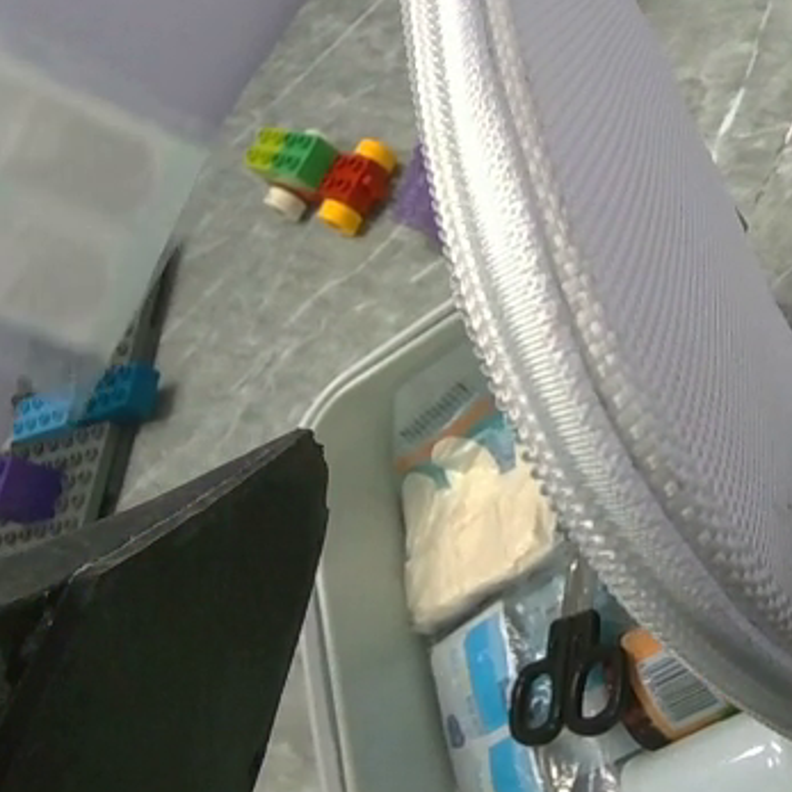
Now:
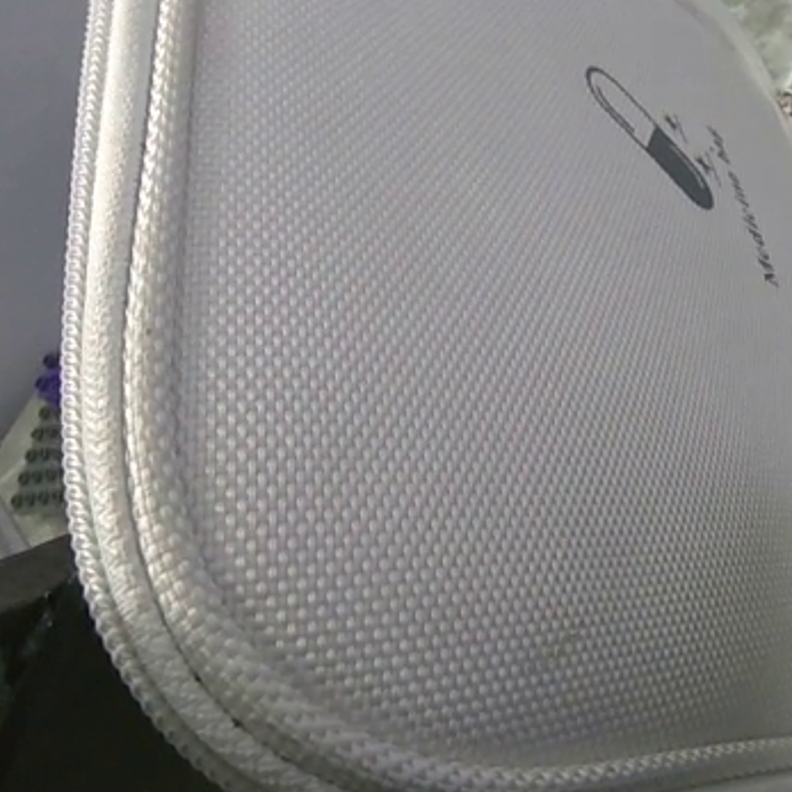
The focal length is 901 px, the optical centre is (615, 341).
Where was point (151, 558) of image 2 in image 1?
moved
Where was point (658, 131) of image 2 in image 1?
hidden
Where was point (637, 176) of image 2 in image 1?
hidden
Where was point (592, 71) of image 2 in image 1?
hidden
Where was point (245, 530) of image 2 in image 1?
moved
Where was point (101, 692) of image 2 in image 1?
on the gripper
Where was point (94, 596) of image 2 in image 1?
moved
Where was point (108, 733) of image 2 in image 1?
on the gripper
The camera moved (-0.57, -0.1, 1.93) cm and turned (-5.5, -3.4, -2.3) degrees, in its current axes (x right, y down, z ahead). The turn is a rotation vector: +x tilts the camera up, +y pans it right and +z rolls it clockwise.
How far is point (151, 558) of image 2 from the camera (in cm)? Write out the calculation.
Same point in image 1: it moved, so can't triangulate
Depth by eye ≈ 8.0 cm
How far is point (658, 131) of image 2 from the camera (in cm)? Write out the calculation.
Same point in image 1: hidden, so can't triangulate
Depth by eye ≈ 21.7 cm
